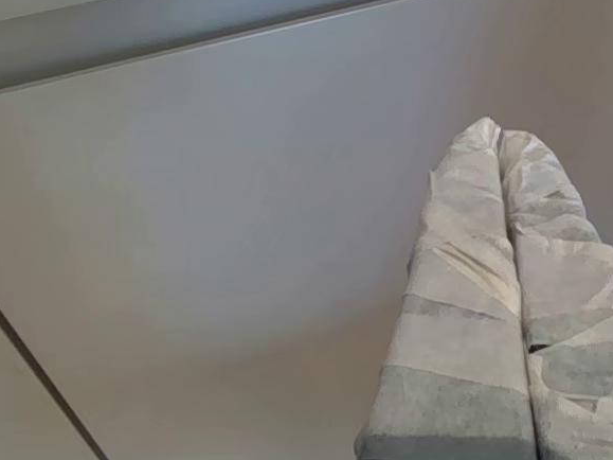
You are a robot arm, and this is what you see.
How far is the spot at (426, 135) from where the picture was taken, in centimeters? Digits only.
37.1
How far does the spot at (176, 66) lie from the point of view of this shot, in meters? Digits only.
0.303
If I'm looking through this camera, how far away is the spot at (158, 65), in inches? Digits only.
11.8
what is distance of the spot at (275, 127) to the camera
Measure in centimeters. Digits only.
33.8
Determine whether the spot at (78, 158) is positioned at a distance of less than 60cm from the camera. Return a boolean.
true
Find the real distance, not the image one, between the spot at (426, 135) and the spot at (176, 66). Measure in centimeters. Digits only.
13.8
